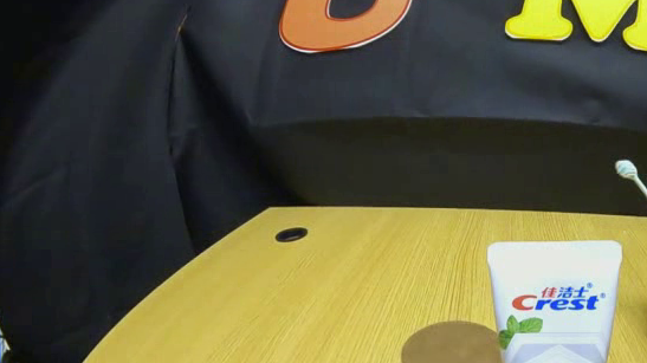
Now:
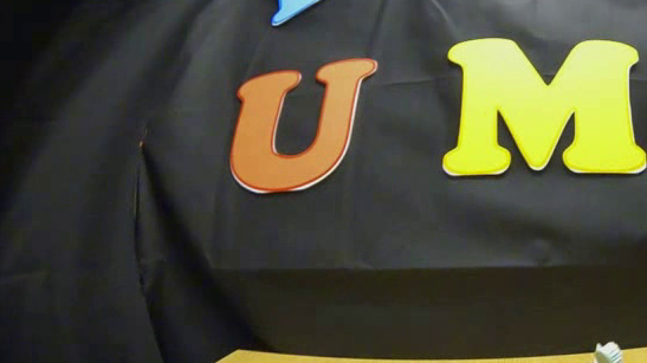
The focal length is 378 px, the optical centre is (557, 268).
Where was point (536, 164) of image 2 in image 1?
[596, 36]
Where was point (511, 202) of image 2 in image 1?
[569, 65]
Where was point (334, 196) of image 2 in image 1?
[390, 51]
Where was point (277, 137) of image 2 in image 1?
[332, 4]
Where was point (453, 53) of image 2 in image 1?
out of view
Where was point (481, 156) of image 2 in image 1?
[544, 24]
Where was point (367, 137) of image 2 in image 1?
[428, 2]
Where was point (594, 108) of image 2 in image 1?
out of view
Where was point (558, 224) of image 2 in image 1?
[611, 93]
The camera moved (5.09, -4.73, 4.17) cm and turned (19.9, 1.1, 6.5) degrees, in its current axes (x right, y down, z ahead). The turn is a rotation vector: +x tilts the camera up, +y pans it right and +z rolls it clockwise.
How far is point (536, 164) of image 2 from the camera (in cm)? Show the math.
Same point in image 1: (596, 36)
Lens distortion: too large to triangulate
Depth by eye ≈ 60.4 cm
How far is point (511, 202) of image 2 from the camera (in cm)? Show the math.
Same point in image 1: (569, 65)
Lens distortion: too large to triangulate
Depth by eye ≈ 60.0 cm
